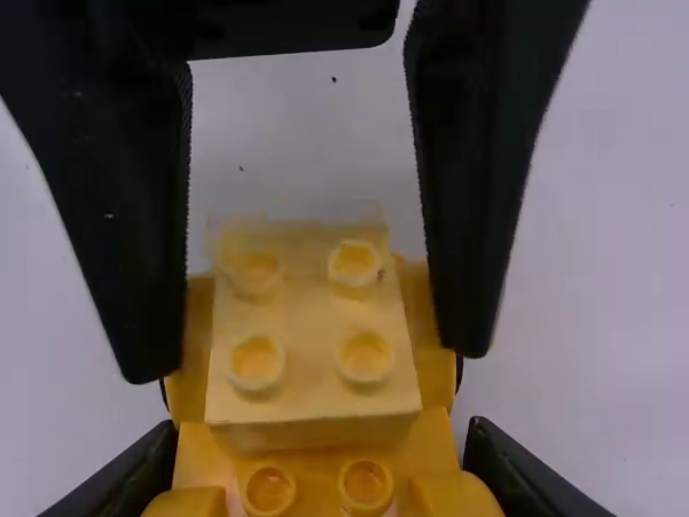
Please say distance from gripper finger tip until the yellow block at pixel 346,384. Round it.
0.03 m.

